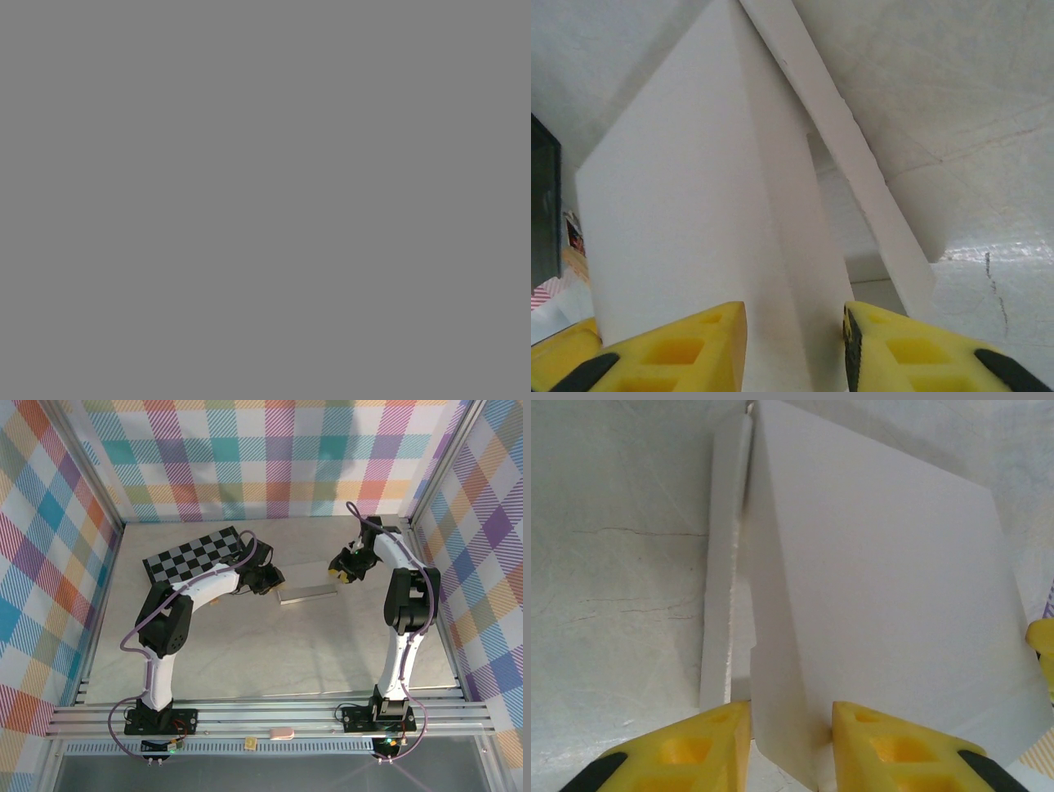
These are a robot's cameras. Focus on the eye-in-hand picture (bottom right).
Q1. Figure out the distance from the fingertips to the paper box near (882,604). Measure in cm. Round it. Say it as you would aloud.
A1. Six centimetres

